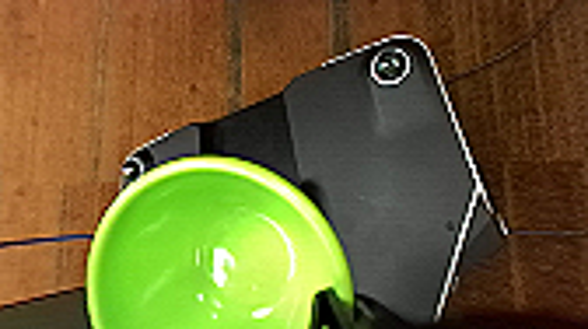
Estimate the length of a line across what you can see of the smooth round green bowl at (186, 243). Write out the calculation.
True size ≈ 10.8 cm
Edges: (92, 243), (337, 243)
Size in the image = 337 − 92 = 245 px
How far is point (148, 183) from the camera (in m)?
0.14
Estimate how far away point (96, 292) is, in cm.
13.8
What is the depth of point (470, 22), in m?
0.66
